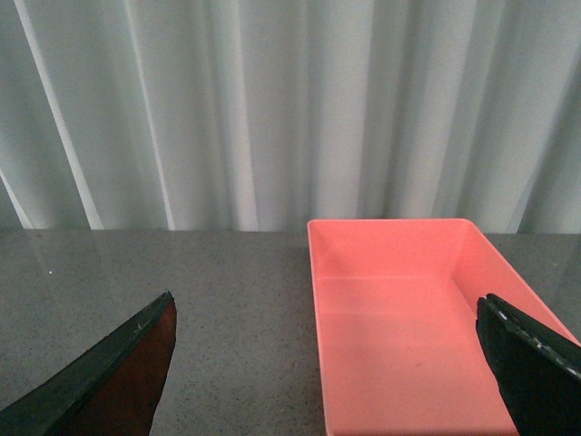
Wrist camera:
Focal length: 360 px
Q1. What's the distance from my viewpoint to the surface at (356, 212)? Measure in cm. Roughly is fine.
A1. Roughly 69 cm from the viewpoint.

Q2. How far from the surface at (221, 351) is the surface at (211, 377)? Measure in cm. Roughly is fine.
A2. The distance is about 4 cm.

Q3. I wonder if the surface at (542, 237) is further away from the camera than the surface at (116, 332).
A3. yes

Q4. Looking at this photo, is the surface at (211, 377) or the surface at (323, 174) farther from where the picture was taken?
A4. The surface at (323, 174) sits farther back.

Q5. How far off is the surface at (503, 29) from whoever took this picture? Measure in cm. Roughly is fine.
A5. Roughly 53 cm.

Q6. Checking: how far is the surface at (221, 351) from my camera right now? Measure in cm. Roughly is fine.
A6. The surface at (221, 351) sits about 45 cm away.

